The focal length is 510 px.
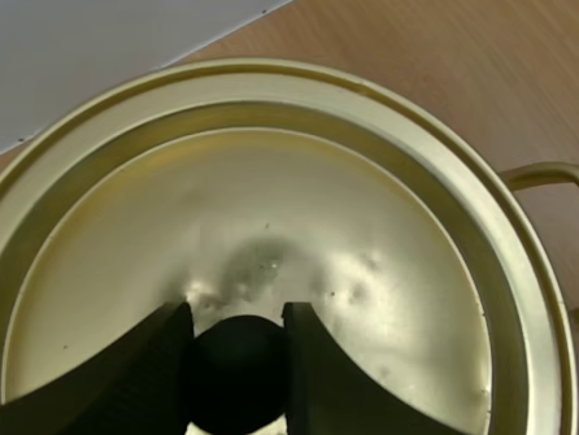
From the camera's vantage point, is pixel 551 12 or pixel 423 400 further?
pixel 551 12

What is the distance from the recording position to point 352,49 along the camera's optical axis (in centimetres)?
25.4

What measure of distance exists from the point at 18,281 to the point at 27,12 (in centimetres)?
11.3

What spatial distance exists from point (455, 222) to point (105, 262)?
11.2cm

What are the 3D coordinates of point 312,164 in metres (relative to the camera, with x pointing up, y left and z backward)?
(0.018, -0.007, -0.167)

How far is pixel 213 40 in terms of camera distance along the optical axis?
0.834 ft

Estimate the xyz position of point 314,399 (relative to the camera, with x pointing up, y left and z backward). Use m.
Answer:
(-0.026, -0.004, -0.073)

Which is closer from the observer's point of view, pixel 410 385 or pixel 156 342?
pixel 156 342

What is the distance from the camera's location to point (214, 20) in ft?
0.80

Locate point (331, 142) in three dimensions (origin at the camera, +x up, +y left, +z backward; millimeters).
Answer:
(25, -14, -167)

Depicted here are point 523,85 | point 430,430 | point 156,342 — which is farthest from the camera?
point 523,85

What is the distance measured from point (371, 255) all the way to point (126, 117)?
9.0 cm

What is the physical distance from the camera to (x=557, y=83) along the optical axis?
0.820ft

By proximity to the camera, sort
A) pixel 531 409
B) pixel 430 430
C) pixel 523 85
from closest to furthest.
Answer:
pixel 430 430
pixel 531 409
pixel 523 85

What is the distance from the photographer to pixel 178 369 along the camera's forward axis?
11.5 cm

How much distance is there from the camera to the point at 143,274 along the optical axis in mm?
159

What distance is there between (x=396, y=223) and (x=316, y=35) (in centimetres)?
13.5

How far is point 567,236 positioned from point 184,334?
0.634ft

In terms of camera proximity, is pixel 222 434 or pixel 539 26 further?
pixel 539 26

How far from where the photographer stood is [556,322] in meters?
0.15

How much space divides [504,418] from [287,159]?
0.341ft

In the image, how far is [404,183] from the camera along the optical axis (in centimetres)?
16.5

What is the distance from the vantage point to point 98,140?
15.9cm
